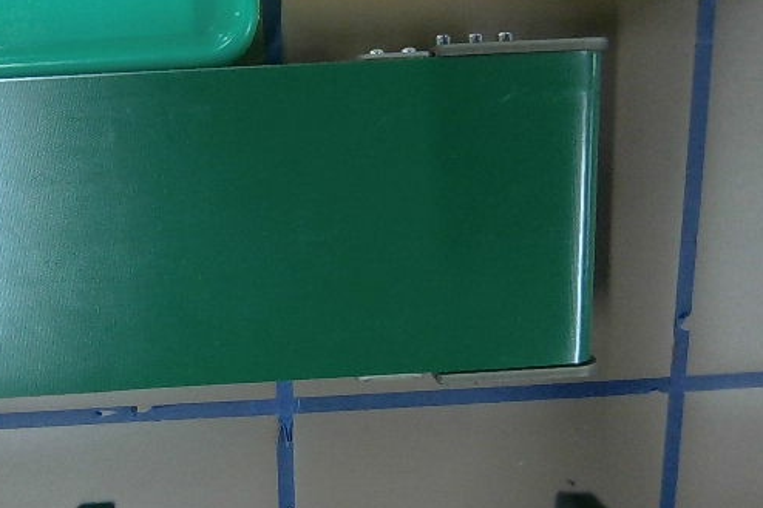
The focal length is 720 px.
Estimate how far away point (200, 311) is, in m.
0.342
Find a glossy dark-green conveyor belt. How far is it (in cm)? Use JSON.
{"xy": [19, 238], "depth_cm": 33.3}
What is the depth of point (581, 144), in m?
0.331
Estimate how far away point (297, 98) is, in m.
0.323
